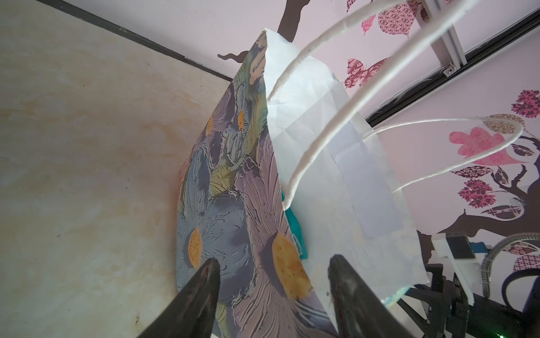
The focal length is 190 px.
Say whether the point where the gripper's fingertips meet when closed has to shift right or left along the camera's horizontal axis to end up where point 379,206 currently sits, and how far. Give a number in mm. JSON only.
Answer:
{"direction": "right", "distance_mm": 108}

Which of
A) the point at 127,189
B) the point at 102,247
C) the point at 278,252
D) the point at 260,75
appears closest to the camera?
the point at 278,252

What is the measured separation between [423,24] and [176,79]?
69.8cm

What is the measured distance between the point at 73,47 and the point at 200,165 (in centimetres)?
31.2

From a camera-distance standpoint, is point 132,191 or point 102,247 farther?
point 132,191

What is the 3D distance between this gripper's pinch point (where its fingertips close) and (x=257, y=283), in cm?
3.5

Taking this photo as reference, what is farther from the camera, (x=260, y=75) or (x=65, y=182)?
(x=65, y=182)

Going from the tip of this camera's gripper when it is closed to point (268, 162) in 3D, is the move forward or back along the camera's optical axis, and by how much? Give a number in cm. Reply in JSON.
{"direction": "forward", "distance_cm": 2.9}

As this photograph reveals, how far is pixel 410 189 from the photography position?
769mm

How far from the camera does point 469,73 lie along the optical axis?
67.3 centimetres

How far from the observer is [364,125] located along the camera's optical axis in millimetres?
213

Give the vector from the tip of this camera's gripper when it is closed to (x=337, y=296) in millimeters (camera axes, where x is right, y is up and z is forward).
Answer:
(28, -3, -12)

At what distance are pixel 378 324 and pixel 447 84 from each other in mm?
953

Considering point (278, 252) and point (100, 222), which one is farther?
point (100, 222)

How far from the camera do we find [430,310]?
0.983 feet

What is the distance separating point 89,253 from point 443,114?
1023 mm

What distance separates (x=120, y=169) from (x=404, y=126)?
0.957 meters

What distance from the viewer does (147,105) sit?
35.3cm

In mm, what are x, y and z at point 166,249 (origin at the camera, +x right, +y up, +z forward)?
(-159, -118, 281)

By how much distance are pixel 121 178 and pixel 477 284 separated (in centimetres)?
57.4

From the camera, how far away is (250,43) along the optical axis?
0.498m

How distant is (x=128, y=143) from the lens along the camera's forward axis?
1.010 ft

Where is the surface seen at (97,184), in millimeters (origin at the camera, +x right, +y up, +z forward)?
(-244, -27, 263)

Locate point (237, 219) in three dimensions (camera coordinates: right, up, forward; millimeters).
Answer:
(-29, -42, 151)

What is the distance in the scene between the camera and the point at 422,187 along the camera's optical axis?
0.740 meters

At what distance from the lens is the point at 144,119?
0.339m

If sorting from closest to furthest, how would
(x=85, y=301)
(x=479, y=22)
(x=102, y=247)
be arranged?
1. (x=85, y=301)
2. (x=102, y=247)
3. (x=479, y=22)
